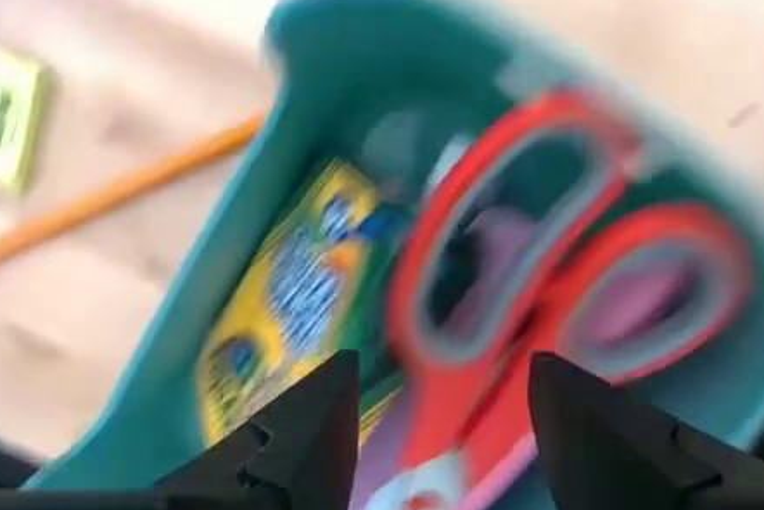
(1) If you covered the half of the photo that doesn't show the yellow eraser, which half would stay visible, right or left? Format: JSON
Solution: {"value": "left"}
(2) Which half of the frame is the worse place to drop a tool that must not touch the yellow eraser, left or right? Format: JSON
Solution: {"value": "left"}
